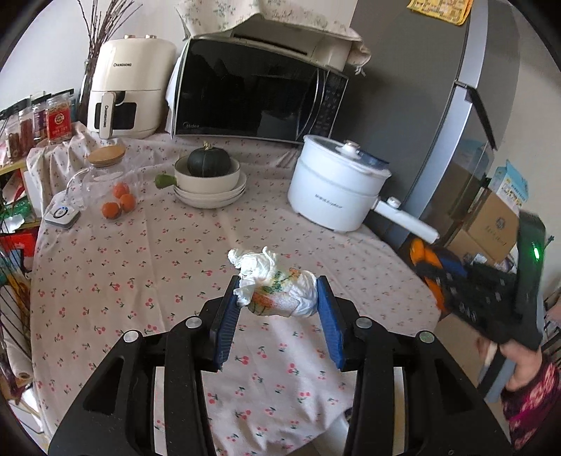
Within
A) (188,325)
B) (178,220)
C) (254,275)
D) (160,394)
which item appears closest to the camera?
(188,325)

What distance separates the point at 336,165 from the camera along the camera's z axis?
1.372 feet

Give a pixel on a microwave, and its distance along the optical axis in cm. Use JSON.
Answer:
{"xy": [252, 91], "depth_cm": 44.5}

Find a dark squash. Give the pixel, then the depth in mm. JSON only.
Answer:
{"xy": [208, 162], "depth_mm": 424}

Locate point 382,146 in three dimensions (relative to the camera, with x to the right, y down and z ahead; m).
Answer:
(0.339, -0.275, 0.625)

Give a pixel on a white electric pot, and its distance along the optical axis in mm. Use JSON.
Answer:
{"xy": [337, 189], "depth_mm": 441}

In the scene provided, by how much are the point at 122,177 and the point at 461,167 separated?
97.5cm

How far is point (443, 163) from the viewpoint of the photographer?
0.449 meters

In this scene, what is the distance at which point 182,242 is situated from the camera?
0.354m

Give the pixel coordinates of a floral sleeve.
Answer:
[526, 396]

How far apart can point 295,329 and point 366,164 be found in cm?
37.7

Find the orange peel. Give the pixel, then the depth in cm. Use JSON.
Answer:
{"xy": [423, 258], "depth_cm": 20.6}

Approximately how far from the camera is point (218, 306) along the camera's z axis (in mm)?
85

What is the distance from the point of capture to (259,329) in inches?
10.70

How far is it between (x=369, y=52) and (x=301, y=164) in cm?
38.8

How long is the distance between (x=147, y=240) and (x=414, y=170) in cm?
69.2

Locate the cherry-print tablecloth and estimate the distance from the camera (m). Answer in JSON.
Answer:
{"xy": [147, 253], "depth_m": 0.310}

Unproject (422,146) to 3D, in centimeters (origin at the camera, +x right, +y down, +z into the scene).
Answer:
(41.4, -24.0, 49.7)

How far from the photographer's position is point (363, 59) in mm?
427

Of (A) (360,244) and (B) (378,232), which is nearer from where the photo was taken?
(A) (360,244)

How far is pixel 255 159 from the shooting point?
23.96 inches

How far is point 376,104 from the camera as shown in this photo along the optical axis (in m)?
0.607

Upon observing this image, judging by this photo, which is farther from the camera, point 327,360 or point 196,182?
point 196,182
